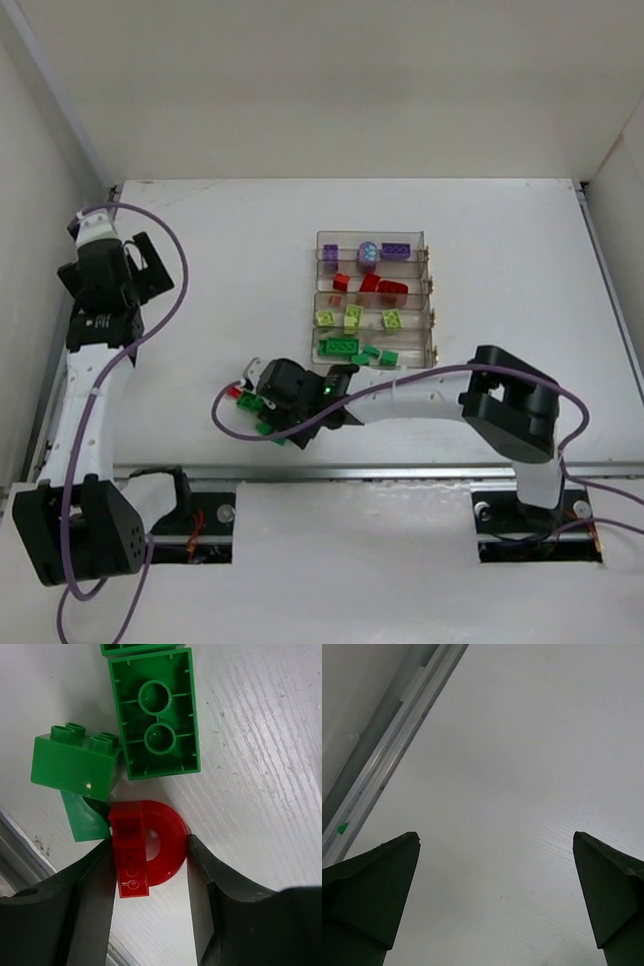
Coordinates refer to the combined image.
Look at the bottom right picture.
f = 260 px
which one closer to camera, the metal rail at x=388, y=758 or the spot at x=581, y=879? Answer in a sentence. Out of the metal rail at x=388, y=758 and the spot at x=581, y=879, closest to the camera is the spot at x=581, y=879.
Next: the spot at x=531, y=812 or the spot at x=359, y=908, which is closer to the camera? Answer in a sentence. Comparing how far the spot at x=531, y=812 and the spot at x=359, y=908 are from the camera, the nearer is the spot at x=359, y=908.
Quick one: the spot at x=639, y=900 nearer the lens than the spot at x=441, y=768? Yes.
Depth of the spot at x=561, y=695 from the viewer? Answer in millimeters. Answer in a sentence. From the lens, the spot at x=561, y=695 is about 383 millimeters away.
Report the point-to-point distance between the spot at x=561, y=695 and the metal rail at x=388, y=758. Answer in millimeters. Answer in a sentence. The straight-line distance between the spot at x=561, y=695 and the metal rail at x=388, y=758 is 269 millimeters.
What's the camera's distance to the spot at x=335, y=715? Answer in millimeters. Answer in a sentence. The depth of the spot at x=335, y=715 is 366 millimeters.
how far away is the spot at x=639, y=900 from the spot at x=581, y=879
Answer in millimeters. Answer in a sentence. The estimated distance from the spot at x=639, y=900 to the spot at x=581, y=879 is 60 millimeters.
